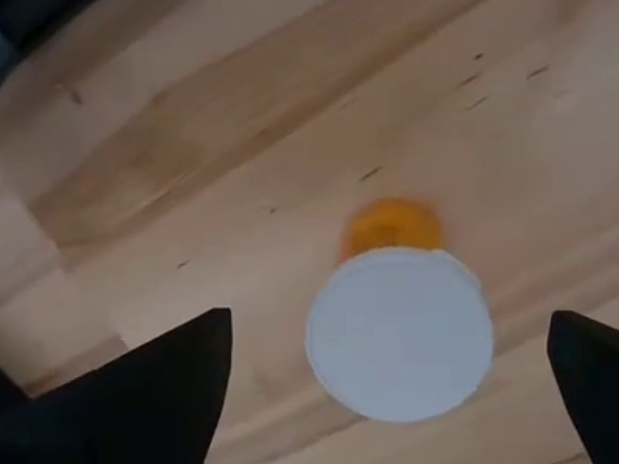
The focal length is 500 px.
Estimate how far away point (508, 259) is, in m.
0.18
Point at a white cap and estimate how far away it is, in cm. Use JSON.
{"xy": [399, 323], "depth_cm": 11.3}
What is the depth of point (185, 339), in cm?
8.7
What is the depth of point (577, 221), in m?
0.17
